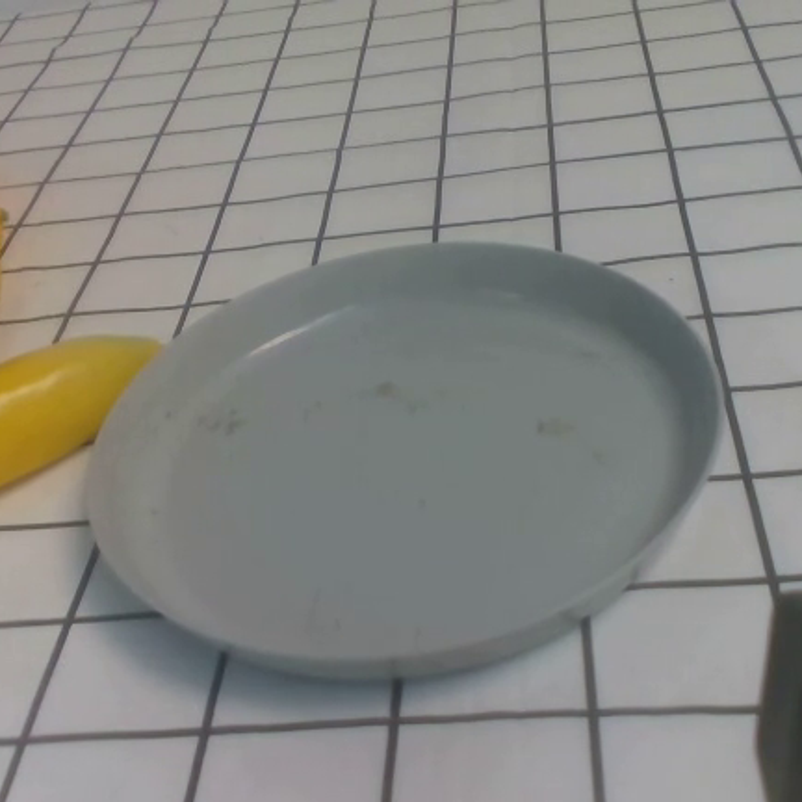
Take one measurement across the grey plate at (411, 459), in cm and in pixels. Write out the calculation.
True size ≈ 18.8 cm
Opposite edges: (90, 506), (719, 417)
Size in pixels = √((719 − 90)² + (506 − 417)²) = 635 px
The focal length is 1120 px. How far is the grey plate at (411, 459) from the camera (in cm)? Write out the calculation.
Depth = focal length × true size ÷ size in pixels = 1120 × 18.8 ÷ 635 = 33.2 cm
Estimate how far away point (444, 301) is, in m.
0.41
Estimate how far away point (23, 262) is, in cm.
50.6
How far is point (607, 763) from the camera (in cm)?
26.4
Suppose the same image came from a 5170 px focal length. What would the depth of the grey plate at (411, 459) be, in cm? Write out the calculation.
Depth = focal length × true size ÷ size in pixels = 5170 × 18.8 ÷ 635 = 153.1 cm
